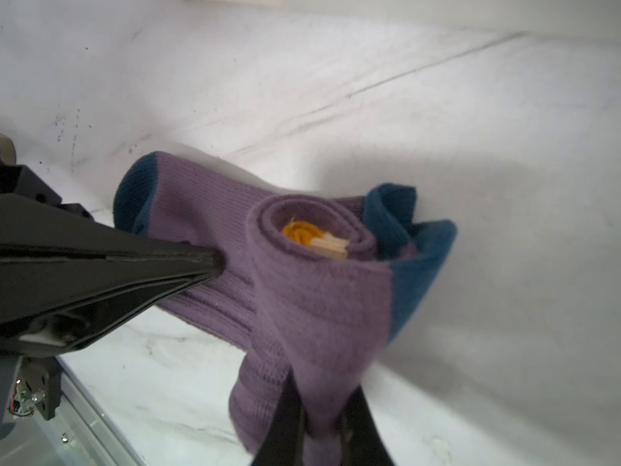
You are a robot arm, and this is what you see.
does the spot at pixel (518, 389) exceed 2.4 inches in distance from the camera -> yes
does the spot at pixel (278, 174) exceed 8 inches in distance from the camera -> no
does the spot at pixel (60, 219) exceed 3.1 inches in distance from the camera -> yes
does the spot at pixel (101, 154) exceed 10 inches in distance from the camera -> no
does the spot at pixel (170, 94) exceed 10 inches in distance from the camera -> no
does the spot at pixel (492, 355) exceed 8 inches in distance from the camera -> no
distance from camera to the spot at pixel (513, 26), in inches? Tell me briefly. -> 3 inches from the camera.
how far the spot at pixel (101, 154) from the spot at pixel (513, 26)
In inches, please. Tell me briefly. -> Around 9 inches, point to point.
